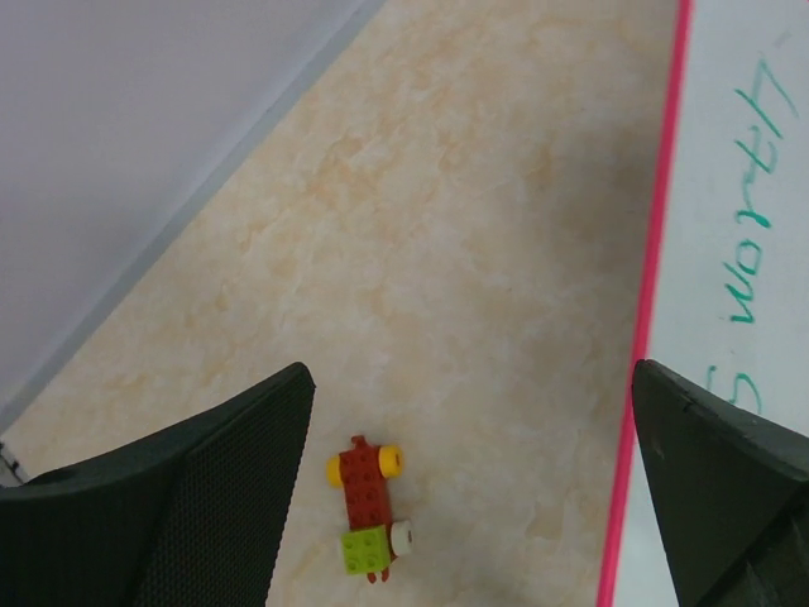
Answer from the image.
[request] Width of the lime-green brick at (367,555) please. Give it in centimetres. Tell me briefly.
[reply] Probably around 3 centimetres.
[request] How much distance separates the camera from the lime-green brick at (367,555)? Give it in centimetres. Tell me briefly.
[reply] About 43 centimetres from the camera.
